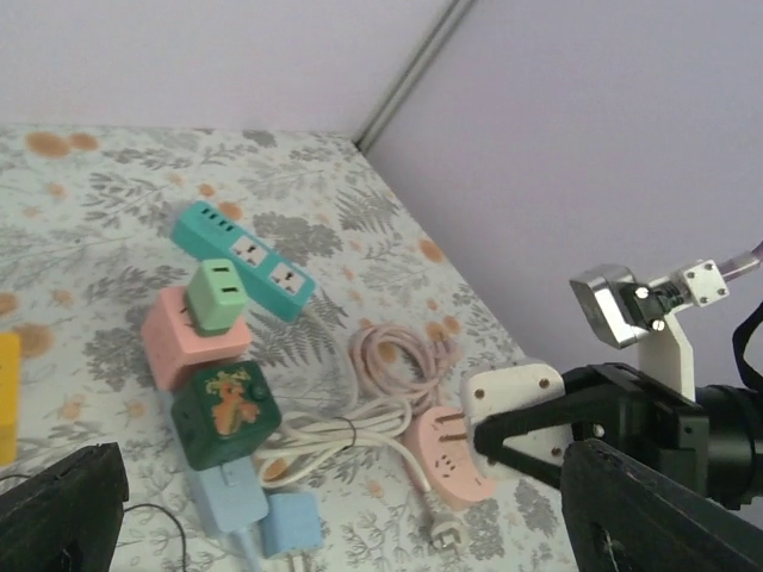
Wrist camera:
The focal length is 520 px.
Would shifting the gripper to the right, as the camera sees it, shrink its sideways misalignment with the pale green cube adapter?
No

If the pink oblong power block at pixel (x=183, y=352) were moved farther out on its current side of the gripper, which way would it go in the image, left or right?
Left

